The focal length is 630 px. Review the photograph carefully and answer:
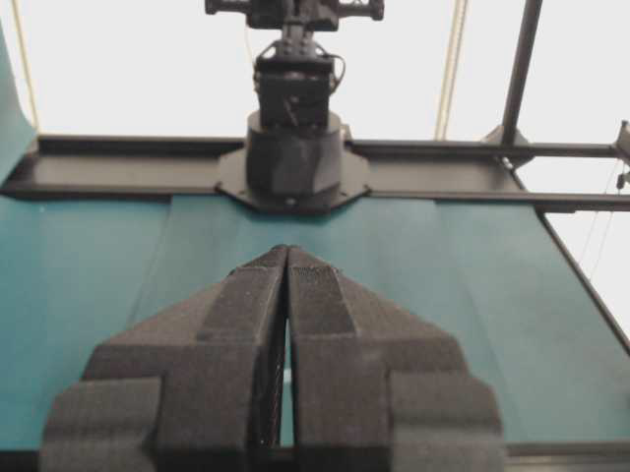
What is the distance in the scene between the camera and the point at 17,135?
879mm

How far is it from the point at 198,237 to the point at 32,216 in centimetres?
22.2

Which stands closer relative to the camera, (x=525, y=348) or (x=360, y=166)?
(x=525, y=348)

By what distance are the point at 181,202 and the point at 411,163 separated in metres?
0.351

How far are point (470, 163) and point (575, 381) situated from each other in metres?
0.453

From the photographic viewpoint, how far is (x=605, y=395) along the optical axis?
54.2cm

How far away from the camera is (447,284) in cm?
66.0

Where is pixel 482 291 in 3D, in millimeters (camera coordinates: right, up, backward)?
(193, -64, -670)

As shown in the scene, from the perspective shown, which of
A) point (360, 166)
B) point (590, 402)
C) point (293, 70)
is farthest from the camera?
point (360, 166)

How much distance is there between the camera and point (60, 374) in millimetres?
539

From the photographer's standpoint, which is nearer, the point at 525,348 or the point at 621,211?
the point at 525,348

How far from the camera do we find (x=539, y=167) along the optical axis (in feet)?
3.344

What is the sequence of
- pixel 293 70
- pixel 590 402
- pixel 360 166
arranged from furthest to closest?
pixel 360 166, pixel 293 70, pixel 590 402

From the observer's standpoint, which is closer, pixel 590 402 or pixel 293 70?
pixel 590 402

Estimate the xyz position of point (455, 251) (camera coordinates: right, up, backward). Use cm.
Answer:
(18.0, -2.3, -73.9)

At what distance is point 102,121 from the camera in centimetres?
112.3

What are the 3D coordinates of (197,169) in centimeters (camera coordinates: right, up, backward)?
(-15.1, 9.0, -90.0)

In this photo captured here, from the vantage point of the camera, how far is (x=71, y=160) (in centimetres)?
91.6

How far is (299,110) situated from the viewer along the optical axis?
0.729m

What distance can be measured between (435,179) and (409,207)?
0.347 feet

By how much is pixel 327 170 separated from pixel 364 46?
15.25 inches

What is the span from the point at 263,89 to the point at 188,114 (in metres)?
0.441

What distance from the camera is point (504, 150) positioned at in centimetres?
97.5
